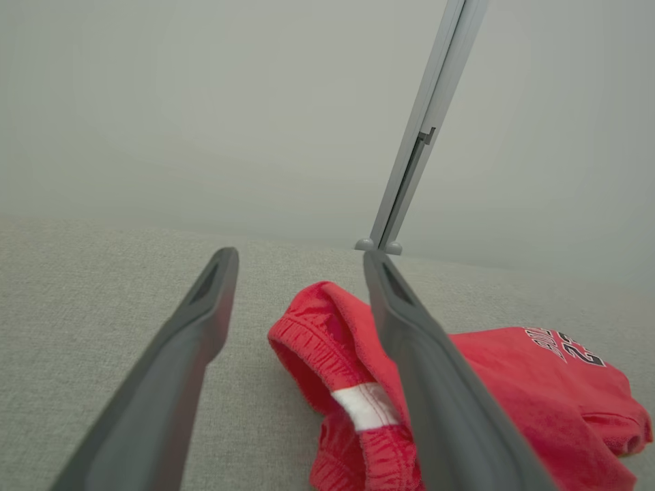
lens-to-surface at x=559, y=444 distance (centimeters) = 17.7
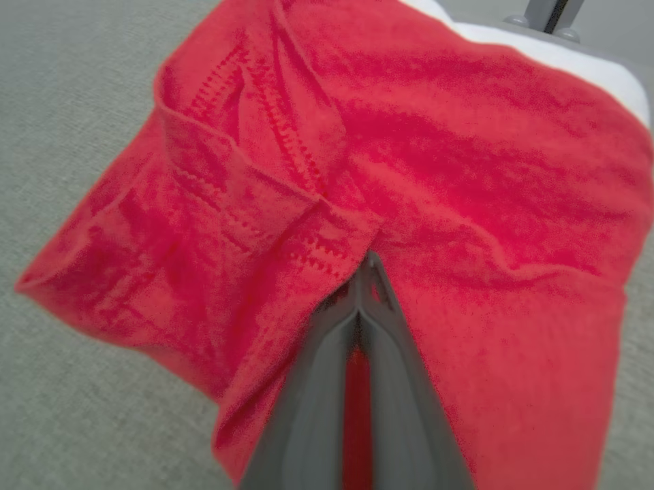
lens-to-surface at x=101, y=62 distance (centimeters) = 20.4
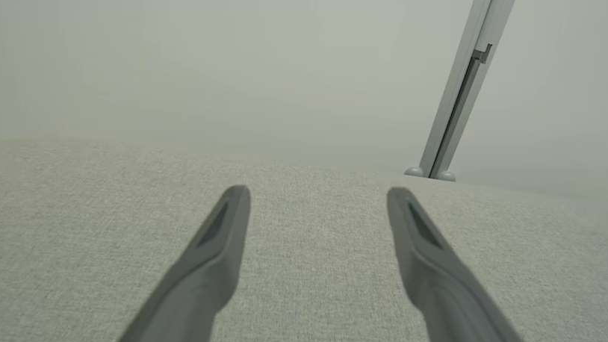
lens-to-surface at x=63, y=105 distance (centimeters) = 73.5
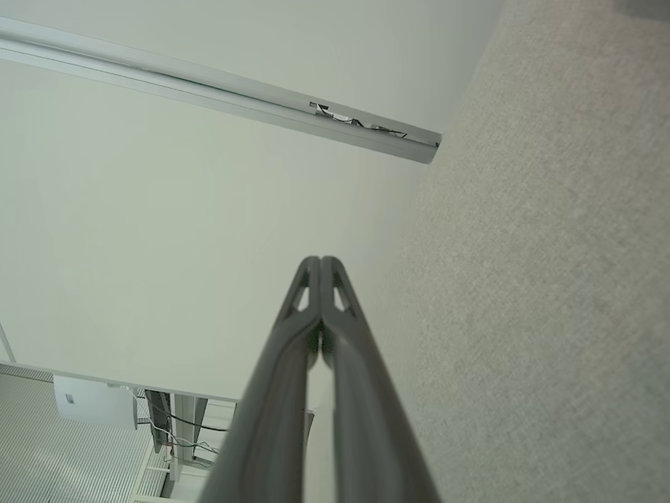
lens-to-surface at x=357, y=48 distance (centimeters) = 57.2
